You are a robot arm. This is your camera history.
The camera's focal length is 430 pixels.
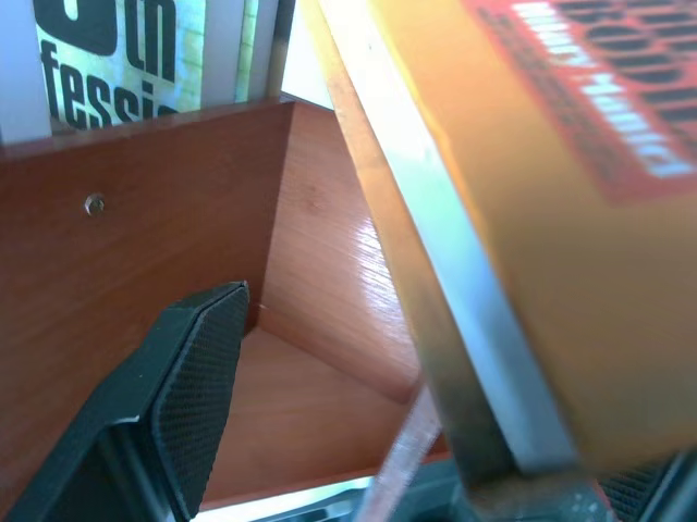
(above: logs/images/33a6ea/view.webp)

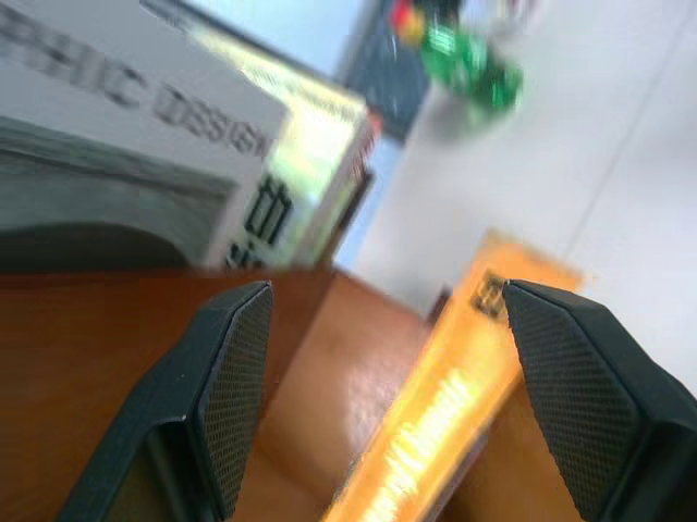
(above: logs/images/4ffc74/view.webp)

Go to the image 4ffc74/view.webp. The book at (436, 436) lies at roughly 13.8 centimeters from the camera.
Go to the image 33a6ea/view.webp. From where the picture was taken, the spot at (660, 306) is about 5.7 centimeters away.
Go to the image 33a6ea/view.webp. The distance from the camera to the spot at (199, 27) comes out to 17.3 centimeters.
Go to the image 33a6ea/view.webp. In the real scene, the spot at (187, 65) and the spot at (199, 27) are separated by 1.7 centimeters, point to point.
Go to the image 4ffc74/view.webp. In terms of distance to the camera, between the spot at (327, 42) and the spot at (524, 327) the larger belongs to the spot at (327, 42).
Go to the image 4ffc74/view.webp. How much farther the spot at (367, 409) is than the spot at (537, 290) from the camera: 22.0 centimeters.
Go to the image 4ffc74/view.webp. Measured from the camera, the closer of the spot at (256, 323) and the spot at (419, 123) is the spot at (256, 323).
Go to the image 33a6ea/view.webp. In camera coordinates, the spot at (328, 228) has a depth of 26.6 centimeters.
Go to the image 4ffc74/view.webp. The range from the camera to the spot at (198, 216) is 18.1 centimeters.
